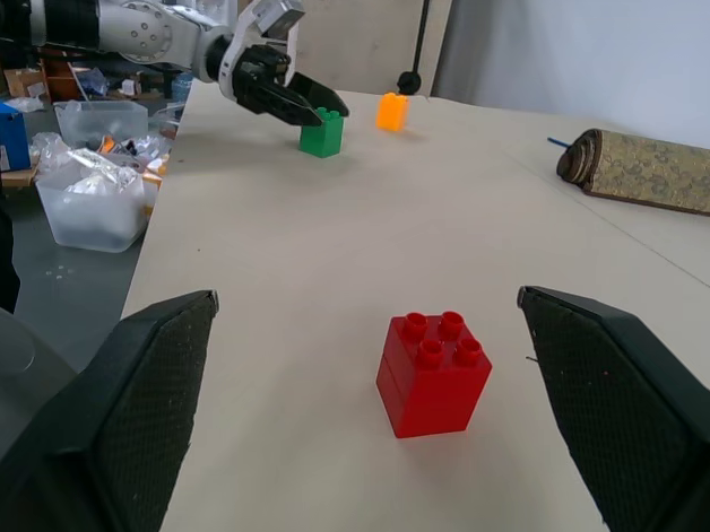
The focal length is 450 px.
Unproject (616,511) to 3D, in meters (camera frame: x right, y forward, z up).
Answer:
(0.041, 0.069, -0.038)

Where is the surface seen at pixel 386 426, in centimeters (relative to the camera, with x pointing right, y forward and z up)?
(1.3, 18.4, -6.6)

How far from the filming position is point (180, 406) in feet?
0.26

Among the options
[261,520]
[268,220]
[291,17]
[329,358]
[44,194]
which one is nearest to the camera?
[261,520]

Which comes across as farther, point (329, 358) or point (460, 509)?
point (329, 358)

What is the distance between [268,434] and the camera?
0.17 m

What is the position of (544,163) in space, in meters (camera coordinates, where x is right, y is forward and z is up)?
(0.241, 0.570, 0.132)

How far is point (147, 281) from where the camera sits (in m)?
0.25

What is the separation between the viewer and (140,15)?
0.40 m

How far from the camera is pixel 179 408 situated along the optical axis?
79 mm

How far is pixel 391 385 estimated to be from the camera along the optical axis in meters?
0.19

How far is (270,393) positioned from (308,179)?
9.87 inches

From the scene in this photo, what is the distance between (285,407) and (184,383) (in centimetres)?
10.9

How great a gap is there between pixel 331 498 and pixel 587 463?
0.333 ft

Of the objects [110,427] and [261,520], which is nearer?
[110,427]

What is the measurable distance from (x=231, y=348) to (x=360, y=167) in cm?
28.4

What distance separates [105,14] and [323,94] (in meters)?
0.21

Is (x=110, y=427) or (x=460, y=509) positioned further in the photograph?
(x=460, y=509)

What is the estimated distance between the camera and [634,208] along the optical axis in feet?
1.53

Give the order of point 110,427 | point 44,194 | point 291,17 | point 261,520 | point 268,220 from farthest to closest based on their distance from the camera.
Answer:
point 44,194 → point 291,17 → point 268,220 → point 261,520 → point 110,427

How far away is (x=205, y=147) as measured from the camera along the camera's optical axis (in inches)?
17.03

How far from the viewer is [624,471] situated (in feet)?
0.22

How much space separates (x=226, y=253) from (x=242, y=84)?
0.725 ft
